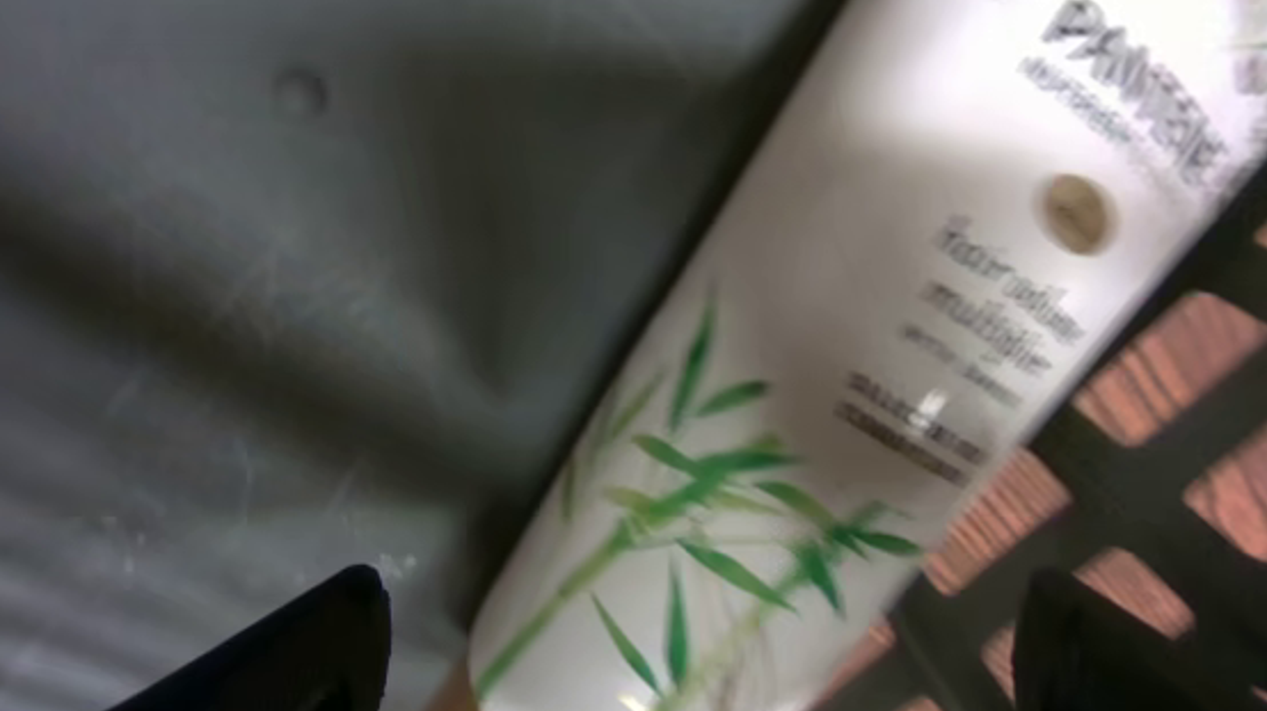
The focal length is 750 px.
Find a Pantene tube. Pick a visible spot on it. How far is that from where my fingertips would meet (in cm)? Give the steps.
Where the fingertips would meet: at (681, 607), depth ≈ 9.5 cm
Pantene tube: at (1055, 83), depth ≈ 8.6 cm
Ahead = object depth - fingertip depth = 8.6 - 9.5 = -0.9 cm
Right of the fingertips ≈ 4.4 cm
Down from the fingertips ≈ -6.4 cm
Total distance = sqrt(ahead^2 + right^2 + down^2) = sqrt((-0.9)^2 + 4.4^2 + (-6.4)^2) = 7.8 cm
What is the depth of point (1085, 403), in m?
0.119
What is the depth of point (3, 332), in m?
0.107
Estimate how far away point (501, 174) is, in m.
0.108
